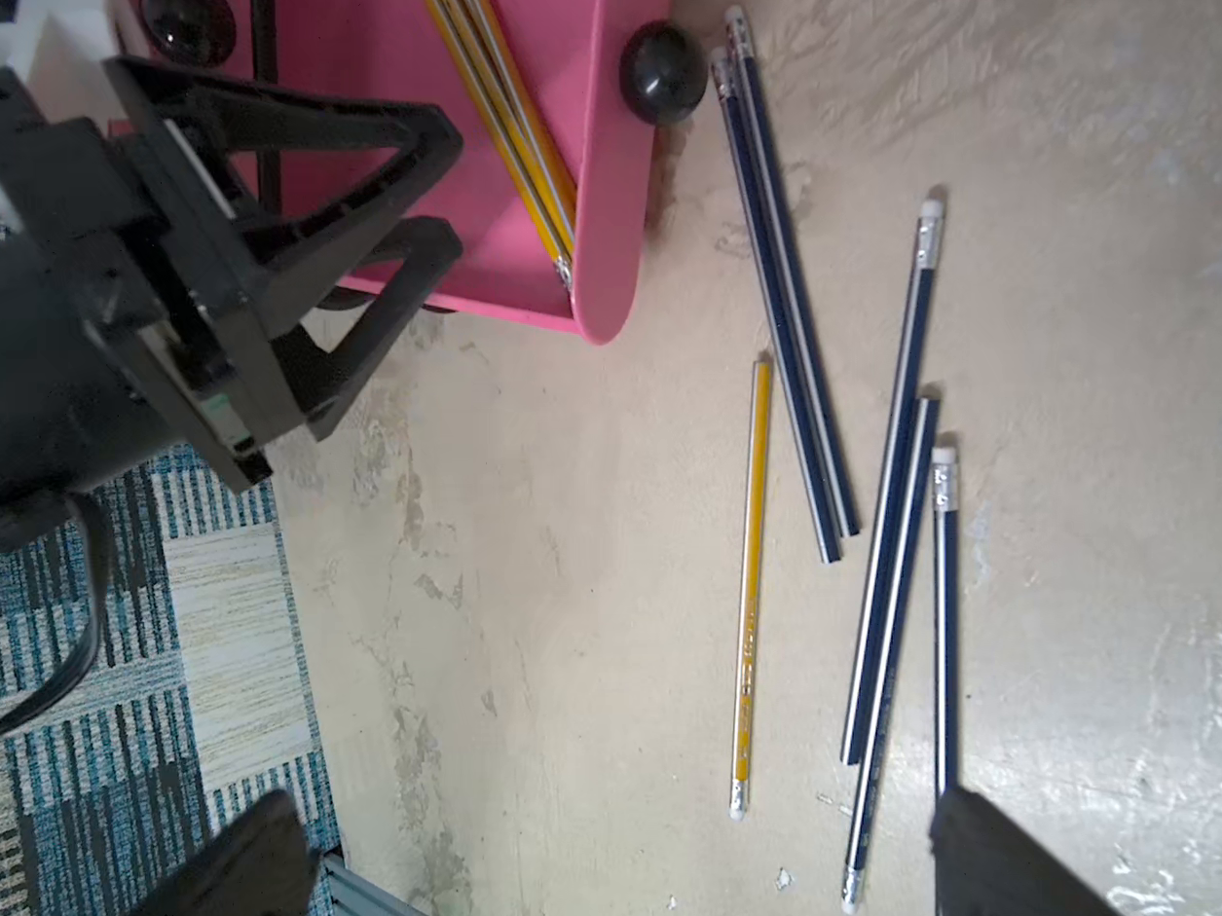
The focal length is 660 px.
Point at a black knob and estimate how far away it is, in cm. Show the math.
Position in the image: (664, 63)
Opposite edges: (620, 73), (707, 73)
Apparent span = 707 − 620 = 87 px
Actual span ≈ 3.0 cm
Distance = focal length × actual span / apparent span = 660 × 3.0 / 87 = 22.8 cm
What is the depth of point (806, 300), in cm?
24.8
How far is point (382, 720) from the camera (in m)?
0.594
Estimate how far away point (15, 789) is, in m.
0.611
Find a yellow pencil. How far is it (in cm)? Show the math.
Position in the image: (761, 367)
Opposite edges: (738, 820), (763, 354)
Apparent span = √((763 − 738)² + (820 − 354)²) = 467 px
Actual span ≈ 19.6 cm
Distance = focal length × actual span / apparent span = 660 × 19.6 / 467 = 27.7 cm
